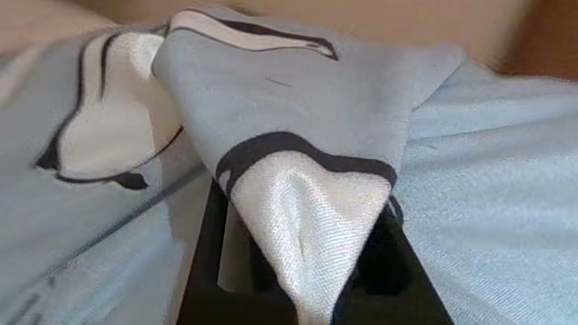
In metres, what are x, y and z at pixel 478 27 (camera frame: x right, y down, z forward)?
(0.243, -0.175, 0.749)

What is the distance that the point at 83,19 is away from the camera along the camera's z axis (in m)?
0.880

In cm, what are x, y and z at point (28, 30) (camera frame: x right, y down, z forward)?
(-39.8, -20.2, 83.2)

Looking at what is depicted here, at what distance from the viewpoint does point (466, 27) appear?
75.6 centimetres

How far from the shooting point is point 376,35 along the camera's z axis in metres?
0.815

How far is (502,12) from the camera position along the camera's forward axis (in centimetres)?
72.9

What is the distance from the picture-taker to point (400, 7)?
78.0cm

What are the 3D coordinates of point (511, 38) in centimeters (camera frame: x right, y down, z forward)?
(28.0, -15.8, 73.8)

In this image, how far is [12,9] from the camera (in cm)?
86.8

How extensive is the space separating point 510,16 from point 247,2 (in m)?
0.378

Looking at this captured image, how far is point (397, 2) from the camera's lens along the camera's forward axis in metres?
0.778

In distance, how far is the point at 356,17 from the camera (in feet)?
2.668

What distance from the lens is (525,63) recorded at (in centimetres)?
73.0
